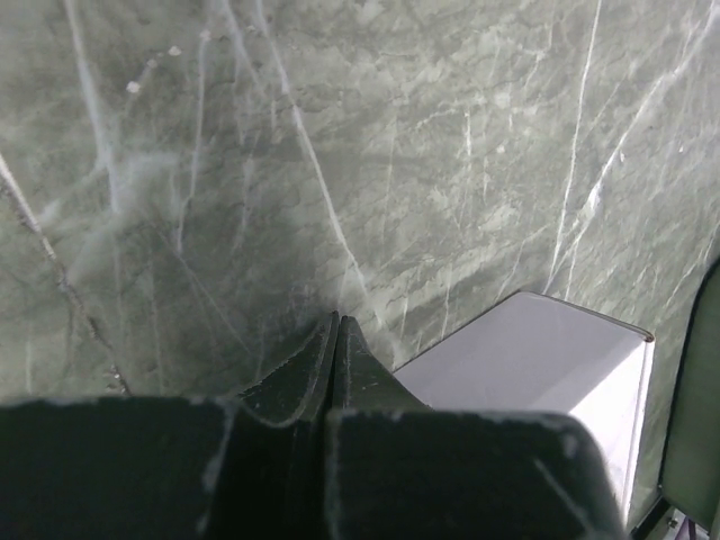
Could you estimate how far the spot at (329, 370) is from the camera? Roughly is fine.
10 centimetres, roughly.
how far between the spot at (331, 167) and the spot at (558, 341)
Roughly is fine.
Around 11 centimetres, point to point.
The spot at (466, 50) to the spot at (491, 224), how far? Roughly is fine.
Close to 7 centimetres.
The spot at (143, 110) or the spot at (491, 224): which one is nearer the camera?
The spot at (143, 110) sits closer.
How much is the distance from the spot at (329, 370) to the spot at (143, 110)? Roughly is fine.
Roughly 7 centimetres.
